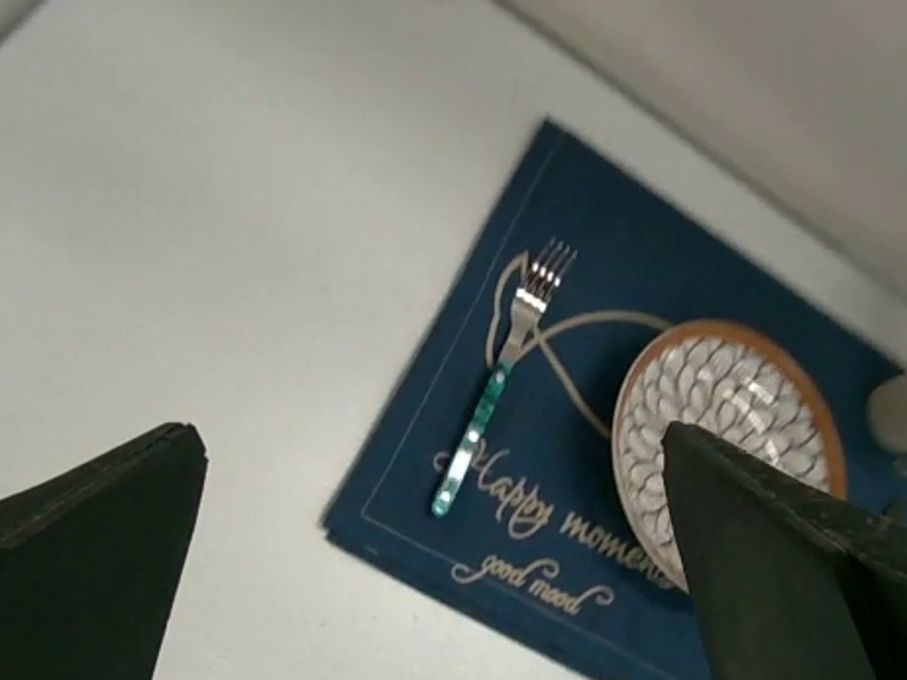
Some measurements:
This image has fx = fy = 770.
### how far is the hand from the fork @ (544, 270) at the finger tips
0.43 m.

### What's the horizontal offset of the placemat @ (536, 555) from the tool tip in this view?
Right by 0.06 m.

### Along the gripper's pointing direction, how far is the fingertip plane from the placemat?
0.14 m.

